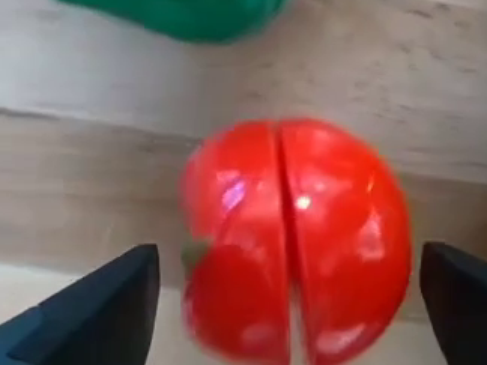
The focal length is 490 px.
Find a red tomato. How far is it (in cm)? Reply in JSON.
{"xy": [295, 208], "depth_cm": 8.6}
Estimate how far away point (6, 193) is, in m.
0.138
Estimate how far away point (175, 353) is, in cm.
15.0
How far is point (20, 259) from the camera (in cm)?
14.2
